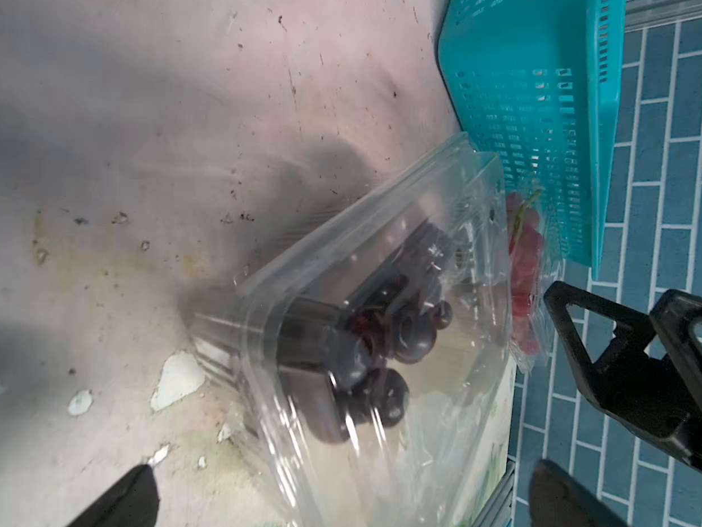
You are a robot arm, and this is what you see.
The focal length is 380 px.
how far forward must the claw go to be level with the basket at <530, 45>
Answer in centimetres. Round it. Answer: 20 cm more.
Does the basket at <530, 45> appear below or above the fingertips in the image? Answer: The basket at <530, 45> appears above the fingertips in the image.
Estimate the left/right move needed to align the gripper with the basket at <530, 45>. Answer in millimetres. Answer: Should be 115 mm to the right.
